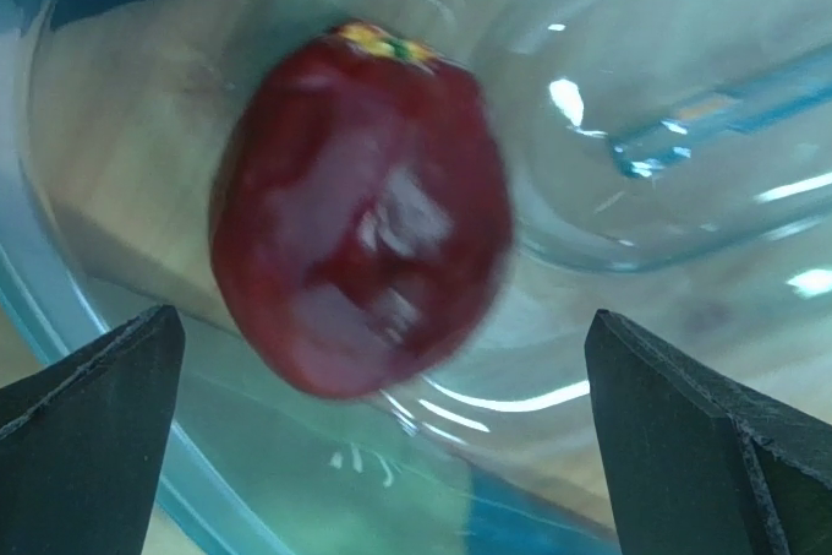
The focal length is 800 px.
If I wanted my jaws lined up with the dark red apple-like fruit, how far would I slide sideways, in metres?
0.007 meters to the left
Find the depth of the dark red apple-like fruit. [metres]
0.191 meters
